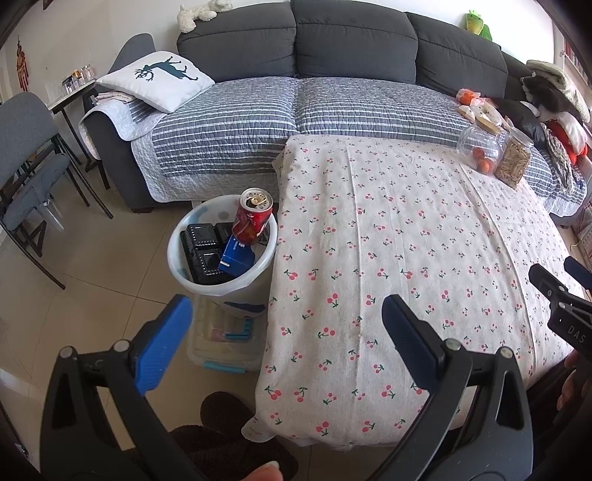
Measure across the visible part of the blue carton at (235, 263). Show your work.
True size ≈ 5.5 cm
Edges: (230, 275), (244, 244)
Size in pixels = √((244 − 230)² + (275 − 244)²) = 34 px
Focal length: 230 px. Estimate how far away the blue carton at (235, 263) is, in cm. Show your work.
Distance = focal length × true size ÷ size in pixels = 230 × 5.5 ÷ 34 = 37.2 cm
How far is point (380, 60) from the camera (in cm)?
73.0
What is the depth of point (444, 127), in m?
0.483
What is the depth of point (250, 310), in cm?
40.9
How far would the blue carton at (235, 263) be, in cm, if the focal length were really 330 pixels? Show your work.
Distance = focal length × true size ÷ size in pixels = 330 × 5.5 ÷ 34 = 53.4 cm
